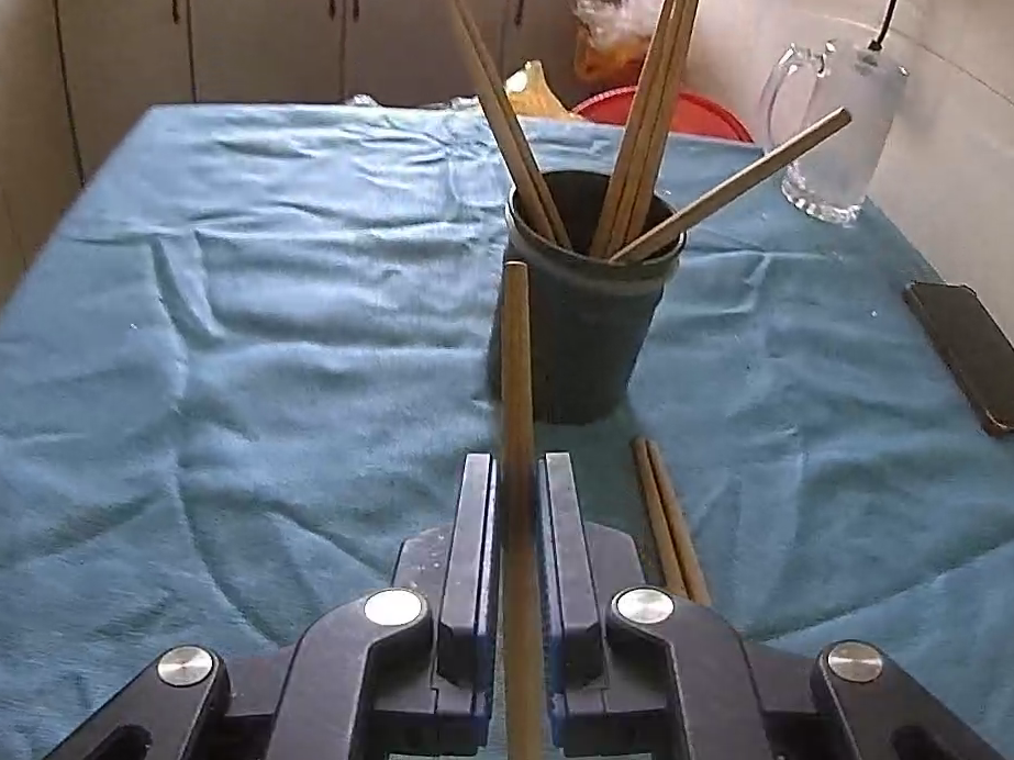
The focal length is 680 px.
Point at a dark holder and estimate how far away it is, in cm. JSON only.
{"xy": [593, 308], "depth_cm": 28.7}
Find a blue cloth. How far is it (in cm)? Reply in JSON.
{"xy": [209, 417], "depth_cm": 29.7}
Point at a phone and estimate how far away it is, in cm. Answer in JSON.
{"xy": [996, 382], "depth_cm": 39.6}
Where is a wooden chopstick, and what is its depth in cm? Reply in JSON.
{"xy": [643, 244], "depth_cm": 28.7}
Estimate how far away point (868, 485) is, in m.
0.323
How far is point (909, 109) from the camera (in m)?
0.686
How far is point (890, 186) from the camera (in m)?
0.731
